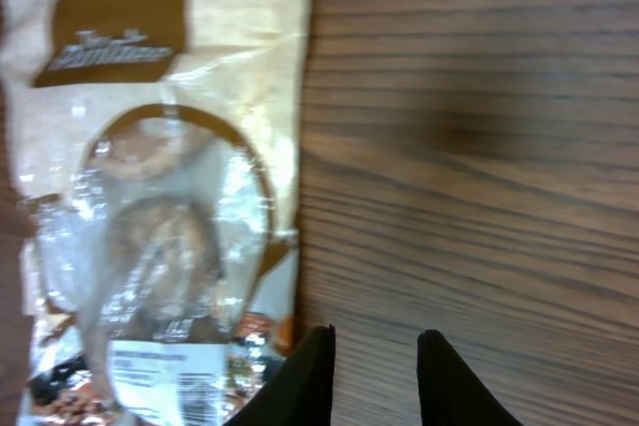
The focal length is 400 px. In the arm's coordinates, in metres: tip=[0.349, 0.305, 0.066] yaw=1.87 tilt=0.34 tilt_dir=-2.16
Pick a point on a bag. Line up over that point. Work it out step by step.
Bag: pixel (147, 66)
Where the gripper would land: (418, 258)
Gap right in the picture: about -0.102 m
Gap up in the picture: about 0.076 m
Picture right, in the arm's axes = (cos(yaw), sin(yaw)) = (cos(1.87), sin(1.87)) = (-0.295, 0.956)
Picture up, in the arm's axes = (-sin(yaw), cos(yaw)) = (-0.956, -0.295)
Move = gap right * picture right + gap up * picture up = -0.102 * (-0.295, 0.956) + 0.076 * (-0.956, -0.295) = (-0.043, -0.120) m
New position = tip + move = (0.349, 0.305) + (-0.043, -0.120) = (0.306, 0.185) m
Distance to move = sqrt((-0.043)^2 + (-0.120)^2) = 0.127 m
Lined up before the move (within 0.02 m)? 0.127 >= 0.02, so no
